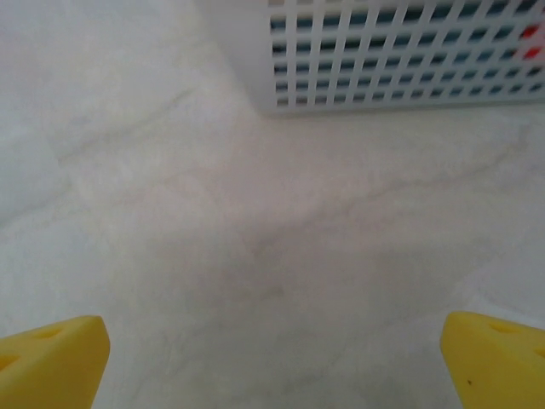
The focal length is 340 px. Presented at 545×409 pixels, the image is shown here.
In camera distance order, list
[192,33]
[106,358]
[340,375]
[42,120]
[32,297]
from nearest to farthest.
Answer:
[106,358] → [340,375] → [32,297] → [42,120] → [192,33]

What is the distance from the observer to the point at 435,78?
171 mm

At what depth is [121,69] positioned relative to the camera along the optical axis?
24.4 centimetres

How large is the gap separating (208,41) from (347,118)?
127 mm

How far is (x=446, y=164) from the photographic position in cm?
18.2

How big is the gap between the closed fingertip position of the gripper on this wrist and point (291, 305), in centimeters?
6.0

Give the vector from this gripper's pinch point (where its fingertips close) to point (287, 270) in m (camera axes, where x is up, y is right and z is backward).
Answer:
(0.004, 0.007, -0.067)

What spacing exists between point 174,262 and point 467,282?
138 millimetres

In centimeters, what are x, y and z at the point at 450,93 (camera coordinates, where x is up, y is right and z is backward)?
(6.3, 10.1, -18.5)

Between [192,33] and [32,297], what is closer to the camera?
[32,297]

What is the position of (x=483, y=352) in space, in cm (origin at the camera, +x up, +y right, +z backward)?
(-3.4, 5.0, -7.6)

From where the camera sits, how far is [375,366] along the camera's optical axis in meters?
0.136

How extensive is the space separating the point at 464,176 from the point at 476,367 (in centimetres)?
12.5

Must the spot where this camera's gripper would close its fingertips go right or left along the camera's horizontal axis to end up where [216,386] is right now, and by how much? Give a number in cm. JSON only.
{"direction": "left", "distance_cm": 2.3}

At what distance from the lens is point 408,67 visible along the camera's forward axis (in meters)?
0.162

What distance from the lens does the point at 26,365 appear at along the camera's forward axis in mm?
66

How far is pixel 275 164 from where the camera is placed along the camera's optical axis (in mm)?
191

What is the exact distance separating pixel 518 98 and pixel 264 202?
16.1cm

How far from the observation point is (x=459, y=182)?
0.578 ft

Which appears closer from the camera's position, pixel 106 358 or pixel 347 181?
pixel 106 358

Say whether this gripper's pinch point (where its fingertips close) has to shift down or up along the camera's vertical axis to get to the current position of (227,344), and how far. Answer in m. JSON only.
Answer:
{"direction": "down", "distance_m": 0.025}

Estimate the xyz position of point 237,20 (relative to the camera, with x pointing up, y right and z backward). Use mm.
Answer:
(73, -12, -132)

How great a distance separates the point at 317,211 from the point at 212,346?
0.267ft

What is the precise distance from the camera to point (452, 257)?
15.6cm

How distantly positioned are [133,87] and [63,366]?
0.204 m

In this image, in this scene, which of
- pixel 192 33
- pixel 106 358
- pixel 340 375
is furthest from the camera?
pixel 192 33

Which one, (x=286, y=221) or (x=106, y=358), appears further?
(x=286, y=221)
